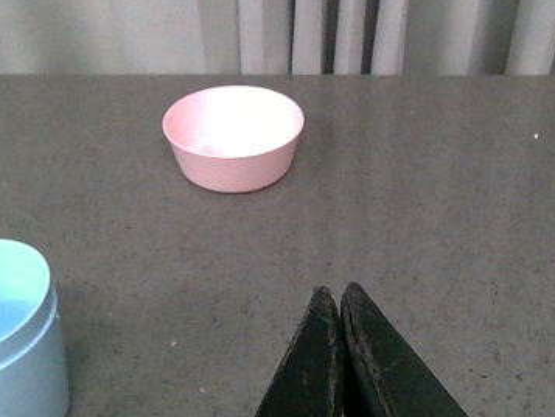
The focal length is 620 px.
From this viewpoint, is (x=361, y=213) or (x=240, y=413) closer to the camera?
(x=240, y=413)

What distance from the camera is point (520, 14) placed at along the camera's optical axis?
2.225 ft

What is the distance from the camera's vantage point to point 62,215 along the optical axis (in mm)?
505

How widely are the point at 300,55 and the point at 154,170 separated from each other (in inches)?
9.45

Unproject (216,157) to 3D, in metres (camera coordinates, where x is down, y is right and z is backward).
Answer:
(-0.040, -0.047, -0.486)

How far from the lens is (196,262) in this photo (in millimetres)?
457

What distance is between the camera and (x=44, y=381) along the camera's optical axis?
32.1cm

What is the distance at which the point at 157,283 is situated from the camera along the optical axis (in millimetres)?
439

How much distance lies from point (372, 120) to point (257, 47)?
16.3 centimetres

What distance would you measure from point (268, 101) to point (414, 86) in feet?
0.672

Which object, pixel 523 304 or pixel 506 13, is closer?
pixel 523 304

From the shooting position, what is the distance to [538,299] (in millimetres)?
423

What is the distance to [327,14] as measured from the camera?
0.681 m

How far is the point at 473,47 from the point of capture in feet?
2.294

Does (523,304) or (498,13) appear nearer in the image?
(523,304)

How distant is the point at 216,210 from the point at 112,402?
0.611 ft

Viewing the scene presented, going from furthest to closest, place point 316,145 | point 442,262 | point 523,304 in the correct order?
point 316,145, point 442,262, point 523,304

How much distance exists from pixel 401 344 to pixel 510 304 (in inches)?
14.46

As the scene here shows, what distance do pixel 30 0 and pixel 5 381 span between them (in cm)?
50.7

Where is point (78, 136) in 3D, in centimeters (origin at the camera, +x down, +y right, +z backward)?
(-7.1, -19.5, -60.6)

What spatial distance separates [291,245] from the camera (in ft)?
1.546

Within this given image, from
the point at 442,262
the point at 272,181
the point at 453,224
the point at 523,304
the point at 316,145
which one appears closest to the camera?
the point at 523,304

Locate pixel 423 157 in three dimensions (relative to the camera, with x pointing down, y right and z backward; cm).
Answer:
(-4.7, 13.5, -56.9)
